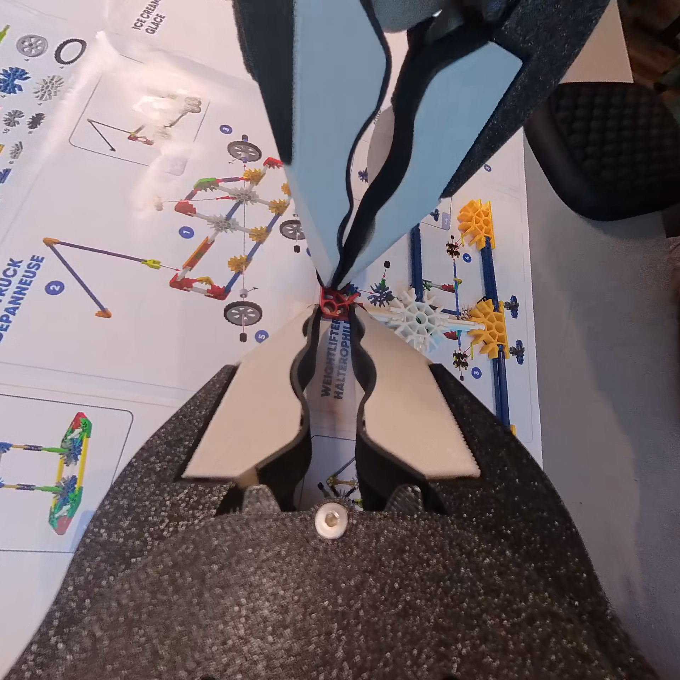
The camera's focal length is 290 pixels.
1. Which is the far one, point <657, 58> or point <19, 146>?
Point <657, 58>.
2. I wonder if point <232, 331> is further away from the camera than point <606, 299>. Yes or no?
No.
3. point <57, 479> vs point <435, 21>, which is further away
Point <57, 479>.
